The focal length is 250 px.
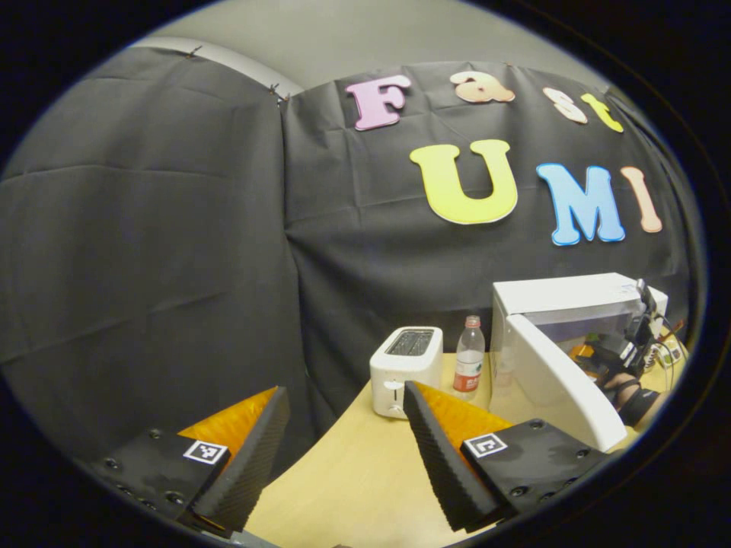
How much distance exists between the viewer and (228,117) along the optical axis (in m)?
0.62

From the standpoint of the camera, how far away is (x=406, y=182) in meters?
0.76

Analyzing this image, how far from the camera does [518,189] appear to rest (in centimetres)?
64.3

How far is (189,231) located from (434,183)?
74.8 cm

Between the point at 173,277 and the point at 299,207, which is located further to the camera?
the point at 299,207

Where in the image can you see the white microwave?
[569,293]

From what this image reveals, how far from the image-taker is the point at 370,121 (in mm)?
812

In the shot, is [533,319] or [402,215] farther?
[402,215]

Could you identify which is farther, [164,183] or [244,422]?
[164,183]

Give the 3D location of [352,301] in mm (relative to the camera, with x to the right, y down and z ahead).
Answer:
(-43, 108, 850)

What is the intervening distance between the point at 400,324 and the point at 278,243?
0.52 metres

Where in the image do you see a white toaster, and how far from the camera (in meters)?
(406,359), 0.460 meters

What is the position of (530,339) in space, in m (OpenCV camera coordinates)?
(0.250, 0.107, 0.293)

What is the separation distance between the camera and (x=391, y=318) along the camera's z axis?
81.1cm

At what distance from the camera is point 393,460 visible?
0.33m

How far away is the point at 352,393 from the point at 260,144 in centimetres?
119.9

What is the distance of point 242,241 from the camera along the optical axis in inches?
25.83

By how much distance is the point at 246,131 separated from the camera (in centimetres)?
68.5

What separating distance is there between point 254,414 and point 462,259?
0.74 meters

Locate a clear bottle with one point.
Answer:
[469, 354]

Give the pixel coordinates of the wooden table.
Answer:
[356, 472]
